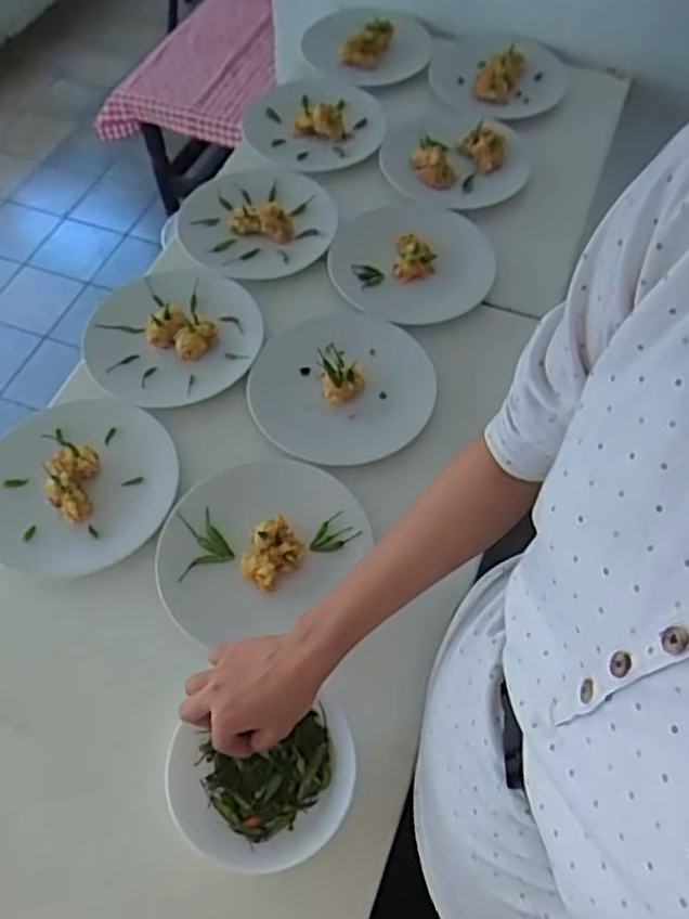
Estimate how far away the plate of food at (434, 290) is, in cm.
89.2
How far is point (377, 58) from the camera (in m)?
1.128
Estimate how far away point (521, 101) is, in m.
1.093
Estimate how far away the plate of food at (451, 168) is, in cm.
99.3
